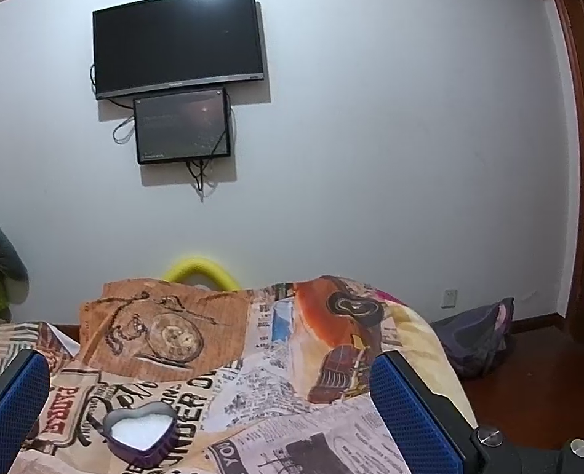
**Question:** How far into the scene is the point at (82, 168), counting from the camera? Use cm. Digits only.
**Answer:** 153

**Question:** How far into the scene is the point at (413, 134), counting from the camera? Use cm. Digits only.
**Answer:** 164

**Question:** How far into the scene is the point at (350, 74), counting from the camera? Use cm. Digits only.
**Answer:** 157

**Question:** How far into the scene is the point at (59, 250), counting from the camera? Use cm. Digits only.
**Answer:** 158

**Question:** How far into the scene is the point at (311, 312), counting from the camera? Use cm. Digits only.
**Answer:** 93

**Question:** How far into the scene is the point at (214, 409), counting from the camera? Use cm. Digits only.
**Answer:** 51

